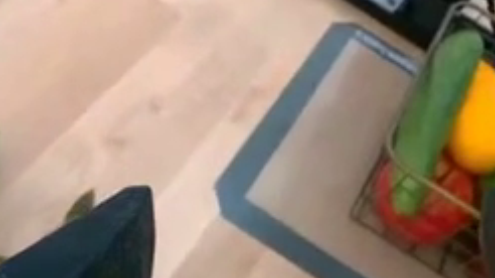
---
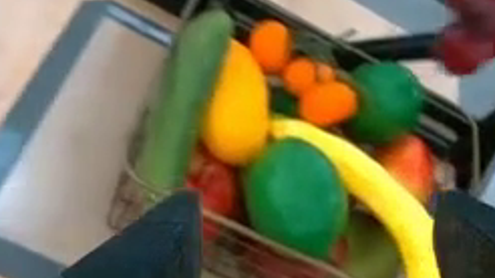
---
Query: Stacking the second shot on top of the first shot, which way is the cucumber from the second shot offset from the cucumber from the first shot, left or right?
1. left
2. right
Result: 1
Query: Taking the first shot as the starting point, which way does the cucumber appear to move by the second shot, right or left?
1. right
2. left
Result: 2
